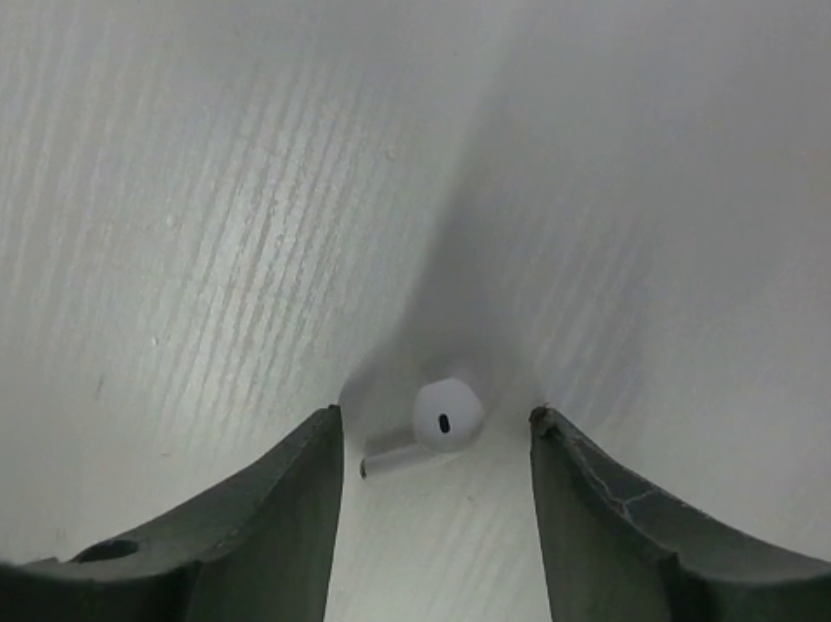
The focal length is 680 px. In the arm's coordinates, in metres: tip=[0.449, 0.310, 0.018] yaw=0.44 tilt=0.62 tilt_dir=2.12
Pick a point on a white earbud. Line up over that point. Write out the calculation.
White earbud: pixel (447, 419)
Spot straight below the gripper: (436, 421)
Gap right in the image ≈ 0.003 m
Gap up in the image ≈ 0.002 m
Image right, in the arm's axes = (cos(yaw), sin(yaw)) = (cos(0.44), sin(0.44)) = (0.905, 0.426)
Image up, in the arm's axes = (-sin(yaw), cos(yaw)) = (-0.426, 0.905)
Move = gap right * image right + gap up * image up = 0.003 * (0.905, 0.426) + 0.002 * (-0.426, 0.905) = (0.002, 0.003) m
New position = tip + move = (0.449, 0.310) + (0.002, 0.003) = (0.451, 0.313) m
Length of the move = sqrt(0.002^2 + 0.003^2) = 0.004 m
Lined up before moving (within 0.02 m)? 0.004 < 0.02, so yes
